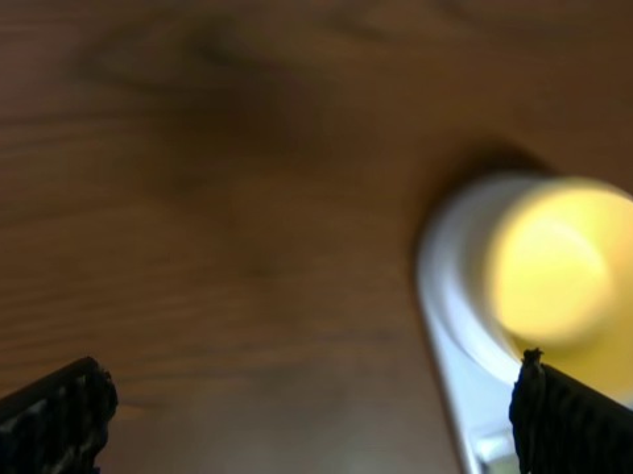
[request] The point at (95,113) — depth? A rough figure will do.
[reply] 31 centimetres.
[request] Find the depth of the point at (607,242). A rough figure will do.
[reply] 27 centimetres.
[request] What's the depth to the point at (588,444)? A rough figure will do.
[reply] 7 centimetres.
[request] At what distance from the camera does the point at (157,277) appear? A rough figure will do.
[reply] 30 centimetres.
[request] How much more remote from the camera is the point at (183,213) than the point at (608,400)? A rough figure will do.
[reply] 23 centimetres.
[request] Tell me how far into the scene the point at (107,203) sits, measured from the camera. A rough figure will do.
[reply] 30 centimetres.
[request] Quick check: how far is the point at (607,242) from the point at (95,113)? A rough figure will do.
[reply] 36 centimetres.
